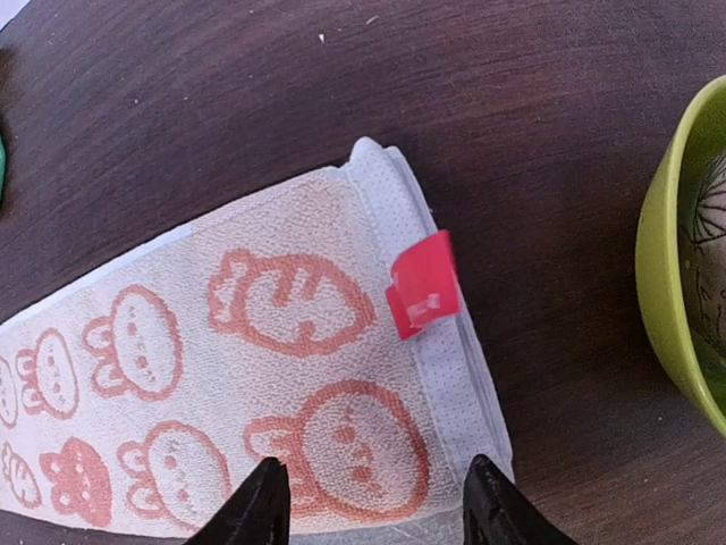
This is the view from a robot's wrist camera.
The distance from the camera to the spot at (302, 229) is 13.6 cm.
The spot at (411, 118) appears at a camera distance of 13.6 cm.
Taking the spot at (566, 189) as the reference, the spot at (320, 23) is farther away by 2.8 cm.
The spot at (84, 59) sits 18.8 cm from the camera.
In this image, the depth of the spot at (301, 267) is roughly 13.6 cm.
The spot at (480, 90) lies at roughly 13.3 cm from the camera.
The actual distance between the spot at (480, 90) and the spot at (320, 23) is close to 8.0 cm.
